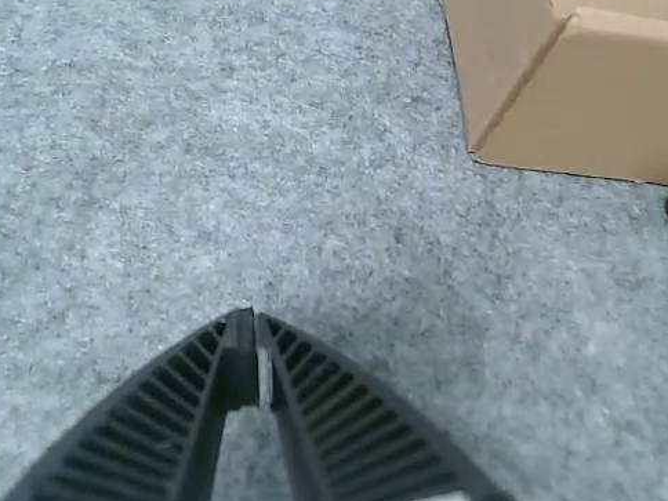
Is the spot at (x=534, y=15) nearer to the camera than the spot at (x=127, y=6), or the other way round?
Answer:
spot at (x=534, y=15)
Is the spot at (x=460, y=318) nearer to the camera than the spot at (x=4, y=480), or the other way round?
Answer:
spot at (x=4, y=480)
Is the spot at (x=268, y=72) nearer to the camera than the spot at (x=28, y=337), or the other way round?
Answer:
spot at (x=28, y=337)
How far are the spot at (x=4, y=480) and the spot at (x=534, y=15) from each other (inches)? Leave out the unit.
Answer:
7.5
Let me know the depth of the spot at (x=599, y=304). Answer in inches. Leave out the unit.
Answer:
8.4
dist the spot at (x=460, y=318) to the spot at (x=127, y=6) (inches)? Leave out the unit.
Answer:
6.4
